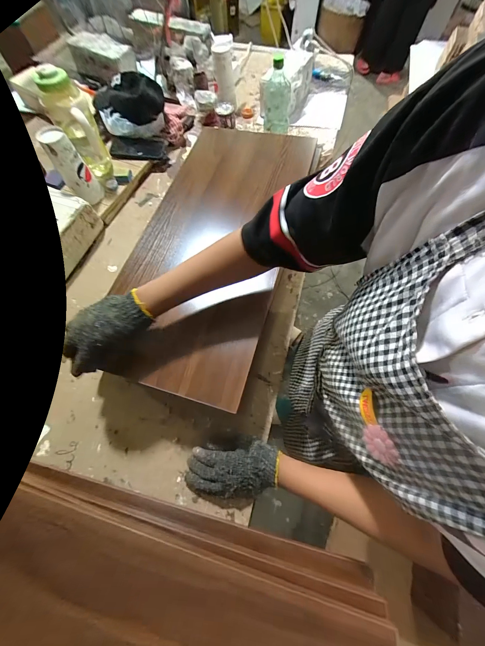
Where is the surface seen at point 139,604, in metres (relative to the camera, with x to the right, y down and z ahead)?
(-0.139, 0.381, 0.338)

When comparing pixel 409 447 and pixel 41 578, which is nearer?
pixel 409 447

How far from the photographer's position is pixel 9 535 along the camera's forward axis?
1.218ft

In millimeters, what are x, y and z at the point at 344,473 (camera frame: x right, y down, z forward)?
(156, 230, 382)

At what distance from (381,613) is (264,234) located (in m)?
0.563

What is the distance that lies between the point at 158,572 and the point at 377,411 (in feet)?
1.235

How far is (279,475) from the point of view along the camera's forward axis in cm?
42.2

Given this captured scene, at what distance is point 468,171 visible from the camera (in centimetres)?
16.5

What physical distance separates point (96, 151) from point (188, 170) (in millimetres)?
311

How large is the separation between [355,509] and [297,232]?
1.256 ft

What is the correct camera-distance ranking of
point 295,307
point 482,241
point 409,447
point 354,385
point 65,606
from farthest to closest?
point 295,307, point 65,606, point 354,385, point 409,447, point 482,241

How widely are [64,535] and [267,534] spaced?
1.025ft

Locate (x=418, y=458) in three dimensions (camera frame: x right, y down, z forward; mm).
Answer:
(153, 118, 217)

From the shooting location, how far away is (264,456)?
0.436 meters

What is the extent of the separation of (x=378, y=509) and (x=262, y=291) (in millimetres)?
374

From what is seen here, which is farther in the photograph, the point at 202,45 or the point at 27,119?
the point at 202,45

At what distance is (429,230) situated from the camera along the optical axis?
0.200m

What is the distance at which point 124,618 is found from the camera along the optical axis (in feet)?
1.093

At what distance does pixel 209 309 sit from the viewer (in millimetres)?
491

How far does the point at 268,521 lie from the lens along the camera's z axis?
1.097 meters

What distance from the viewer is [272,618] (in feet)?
1.076

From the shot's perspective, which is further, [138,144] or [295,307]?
[138,144]

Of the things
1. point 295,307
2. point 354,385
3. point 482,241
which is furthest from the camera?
point 295,307
